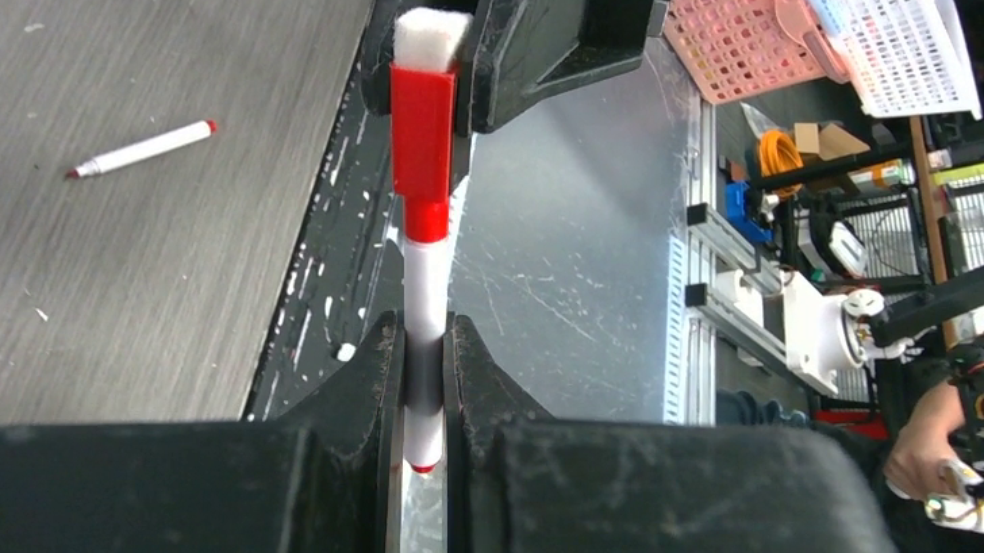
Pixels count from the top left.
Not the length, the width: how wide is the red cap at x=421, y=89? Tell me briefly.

1 centimetre, roughly.

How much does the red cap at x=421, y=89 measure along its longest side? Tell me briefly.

3 centimetres, roughly.

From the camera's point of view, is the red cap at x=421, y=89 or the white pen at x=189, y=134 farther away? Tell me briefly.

Farther: the white pen

